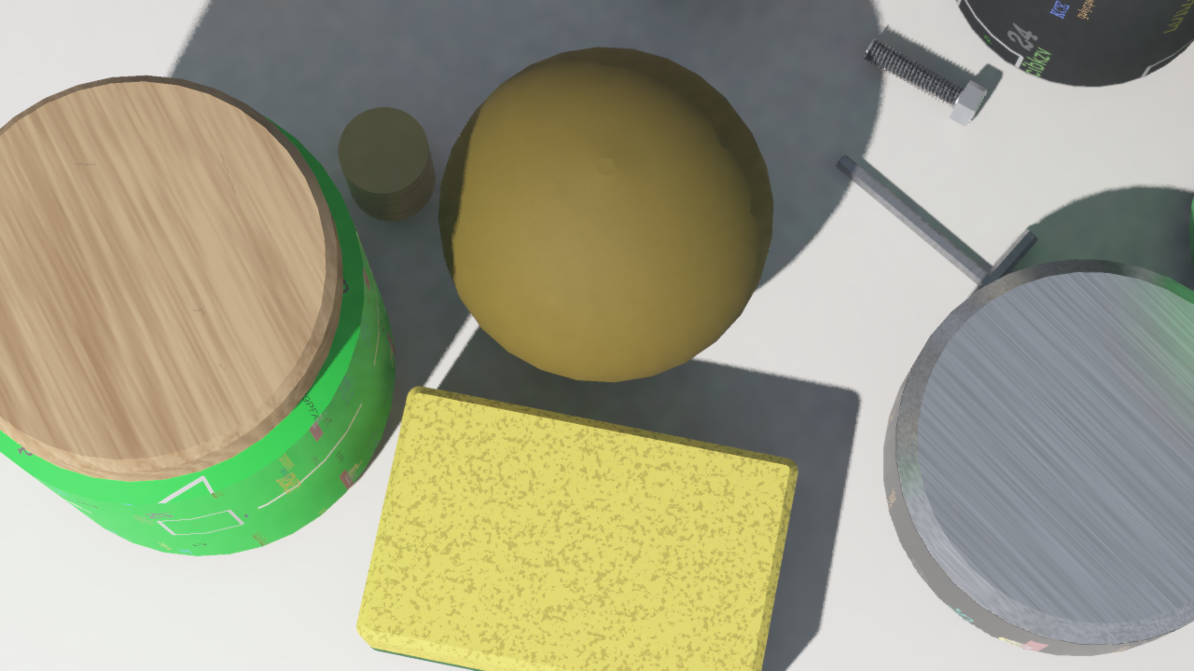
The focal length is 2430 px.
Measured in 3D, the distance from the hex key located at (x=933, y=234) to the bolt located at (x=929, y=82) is 3.6 centimeters.
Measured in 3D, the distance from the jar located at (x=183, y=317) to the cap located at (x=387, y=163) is 9.9 centimeters.
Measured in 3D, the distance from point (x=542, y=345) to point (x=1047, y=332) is 11.0 centimeters.
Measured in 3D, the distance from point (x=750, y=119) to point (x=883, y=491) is 9.4 centimeters.
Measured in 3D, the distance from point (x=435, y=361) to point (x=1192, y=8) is 18.8 centimeters.
